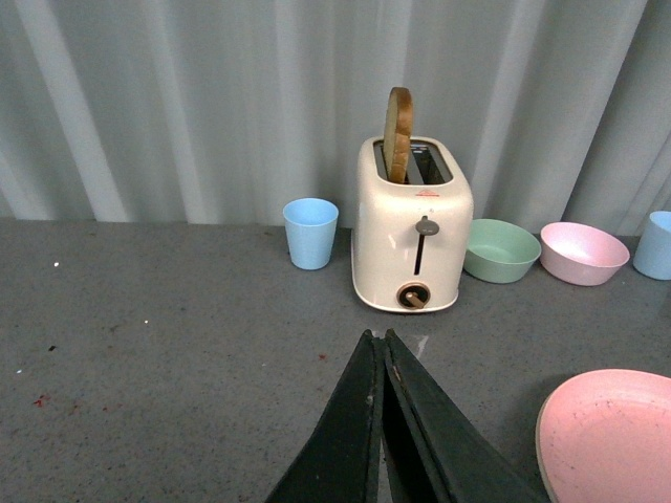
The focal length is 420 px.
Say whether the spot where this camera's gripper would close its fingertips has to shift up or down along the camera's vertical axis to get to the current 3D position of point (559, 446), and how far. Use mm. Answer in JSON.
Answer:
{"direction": "down", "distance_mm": 150}

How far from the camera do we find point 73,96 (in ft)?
1.903

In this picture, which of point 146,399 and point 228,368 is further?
point 228,368

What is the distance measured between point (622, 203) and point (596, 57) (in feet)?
0.833

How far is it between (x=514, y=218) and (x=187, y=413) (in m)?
0.573

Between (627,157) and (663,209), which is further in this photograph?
(663,209)

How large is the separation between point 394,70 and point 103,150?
17.60 inches

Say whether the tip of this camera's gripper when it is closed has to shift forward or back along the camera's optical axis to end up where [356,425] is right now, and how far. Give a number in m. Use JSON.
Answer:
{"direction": "back", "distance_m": 0.035}

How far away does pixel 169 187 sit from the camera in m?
0.703

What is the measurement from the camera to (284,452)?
0.375 m

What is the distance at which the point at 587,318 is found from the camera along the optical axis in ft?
1.764

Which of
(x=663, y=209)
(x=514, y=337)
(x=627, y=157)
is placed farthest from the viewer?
(x=663, y=209)

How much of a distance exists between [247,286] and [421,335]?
0.240 metres

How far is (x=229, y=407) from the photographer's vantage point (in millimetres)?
413

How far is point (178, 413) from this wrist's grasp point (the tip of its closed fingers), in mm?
369

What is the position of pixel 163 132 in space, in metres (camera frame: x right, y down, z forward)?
(-0.264, -0.192, 0.639)

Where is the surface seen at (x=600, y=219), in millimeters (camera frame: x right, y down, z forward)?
(437, -62, 684)

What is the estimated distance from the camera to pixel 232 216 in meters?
0.728

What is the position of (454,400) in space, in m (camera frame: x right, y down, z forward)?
(0.122, 0.147, 0.426)

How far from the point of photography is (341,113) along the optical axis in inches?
25.05

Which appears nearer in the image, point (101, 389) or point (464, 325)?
point (101, 389)

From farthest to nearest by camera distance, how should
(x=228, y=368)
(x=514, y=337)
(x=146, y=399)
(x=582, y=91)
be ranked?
(x=582, y=91) > (x=514, y=337) > (x=228, y=368) > (x=146, y=399)

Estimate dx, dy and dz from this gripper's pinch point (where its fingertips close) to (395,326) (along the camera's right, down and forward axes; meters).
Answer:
(0.066, 0.064, 0.415)

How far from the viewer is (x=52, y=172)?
27.39 inches

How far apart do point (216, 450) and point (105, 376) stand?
0.519 ft

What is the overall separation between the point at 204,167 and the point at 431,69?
37.0cm

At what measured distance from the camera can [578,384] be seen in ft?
1.356
